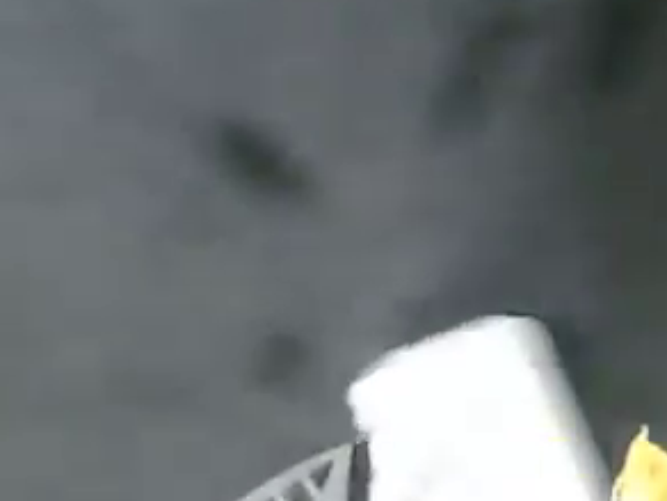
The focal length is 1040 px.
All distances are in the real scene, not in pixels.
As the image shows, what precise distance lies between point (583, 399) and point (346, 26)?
8.3cm

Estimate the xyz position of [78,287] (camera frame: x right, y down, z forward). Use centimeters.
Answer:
(-5.4, 0.8, 22.9)

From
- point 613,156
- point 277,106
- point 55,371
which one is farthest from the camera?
point 55,371

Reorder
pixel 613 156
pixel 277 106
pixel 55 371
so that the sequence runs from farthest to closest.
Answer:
pixel 55 371
pixel 277 106
pixel 613 156

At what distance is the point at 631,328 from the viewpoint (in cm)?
18.6

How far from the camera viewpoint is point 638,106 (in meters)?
0.179

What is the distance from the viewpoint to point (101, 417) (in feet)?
0.769

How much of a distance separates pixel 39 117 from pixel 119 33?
2.6 cm

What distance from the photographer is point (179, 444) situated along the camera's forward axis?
22.8 centimetres

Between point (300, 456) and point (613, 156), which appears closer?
point (613, 156)

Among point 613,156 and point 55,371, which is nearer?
point 613,156

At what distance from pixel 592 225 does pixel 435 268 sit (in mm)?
31

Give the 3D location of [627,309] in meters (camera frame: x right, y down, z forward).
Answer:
(0.054, 0.011, 0.186)

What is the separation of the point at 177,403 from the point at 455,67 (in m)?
0.094

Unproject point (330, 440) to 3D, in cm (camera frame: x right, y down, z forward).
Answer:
(-0.1, 3.9, 21.5)

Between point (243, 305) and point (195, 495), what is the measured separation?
46 millimetres

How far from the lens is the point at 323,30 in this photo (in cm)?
19.8

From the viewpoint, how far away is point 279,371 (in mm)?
215

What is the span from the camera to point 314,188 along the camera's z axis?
205 millimetres

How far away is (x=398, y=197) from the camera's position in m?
0.199

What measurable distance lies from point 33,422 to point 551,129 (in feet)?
0.442

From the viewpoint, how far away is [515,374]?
184mm
